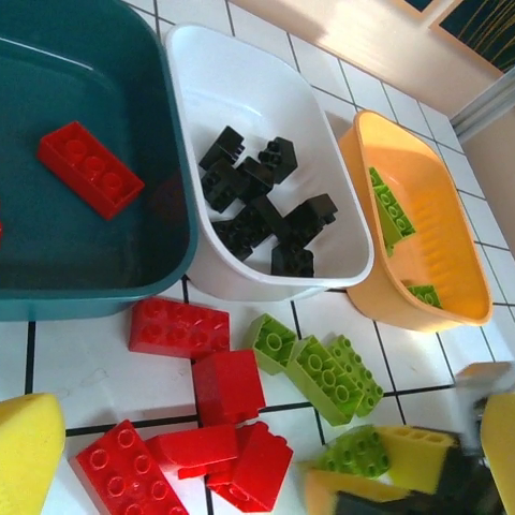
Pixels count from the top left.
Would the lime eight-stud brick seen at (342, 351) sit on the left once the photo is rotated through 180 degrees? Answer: yes
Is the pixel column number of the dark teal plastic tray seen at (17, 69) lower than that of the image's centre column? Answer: yes
